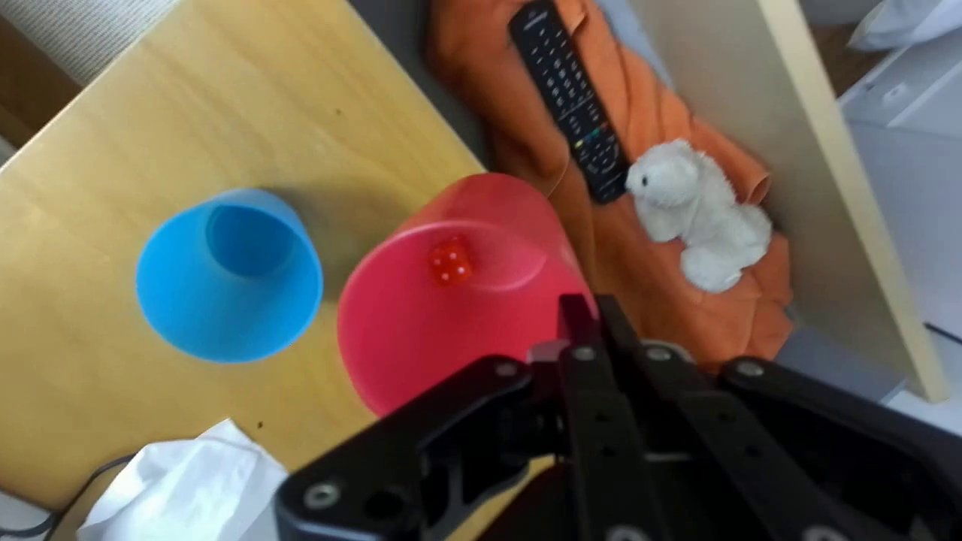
Q1. With one ping from a sonar on the camera, would it pick up the echo off the black remote control after the one off the red die at (449, 261)?
[A] yes
[B] no
A1. [A]

Q2. Suppose the orange cloth at (733, 324) gets flicked horizontally so it leaves the picture as soon as possible. Does it go left or right?
[A] left
[B] right
A2. [B]

Q3. Held up at the same distance, which would hide a larger area of the wall behind it, the white plush toy or the red die at (449, 261)?
[A] the red die
[B] the white plush toy
A3. [B]

Q4. Which direction of camera yaw, left or right, would take the white plush toy farther from the middle of the image?
[A] right
[B] left
A4. [B]

Q5. If a text caption were centered exactly between the red die at (449, 261) and the white plush toy, on which side of the caption would the white plush toy be: right or left?
[A] right
[B] left
A5. [A]

Q6. Suppose a radar at the camera lens pinged once. Would the echo off the red die at (449, 261) arrive after the echo off the white plush toy?
[A] yes
[B] no
A6. [B]

